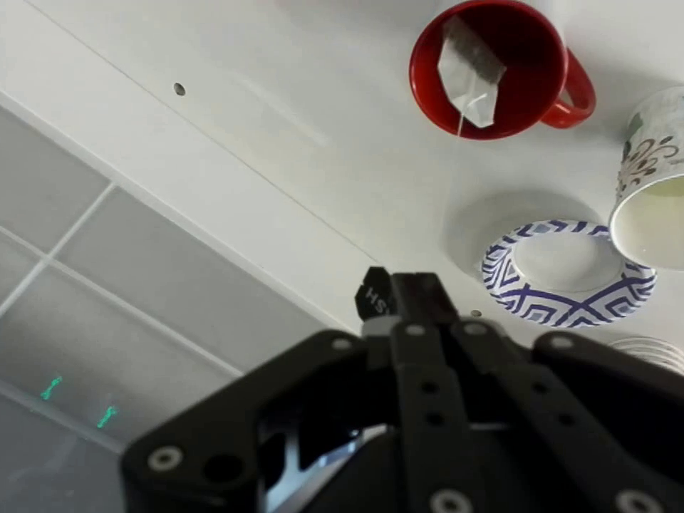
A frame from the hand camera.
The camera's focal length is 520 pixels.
Which object has the greater depth, the spot at pixel 197,50 or the spot at pixel 390,348?
the spot at pixel 197,50
Find the real distance, not the image one, between the spot at pixel 173,211 and the tea bag located at 470,74. Report lengths in millimetres. No need to be exact.
304 mm
How far does the patterned white paper cup located at 677,142 lie from the point of view of this shot? Report lengths in millimetres. No need to be exact.
339 mm
Depth of the counter located at 352,124 from the viewer? Report lengths in millimetres. No need to be exact.
492 mm
Give me the depth of the tea bag located at 470,74. Report lengths in millimetres. No need to be exact.
345 mm
Please report the distance between the lens and the spot at pixel 173,211. Report lengths in millimetres. No need to be exact.
503 mm
Is it the spot at pixel 86,294 or the spot at pixel 352,477 that's farther from the camera?
the spot at pixel 86,294
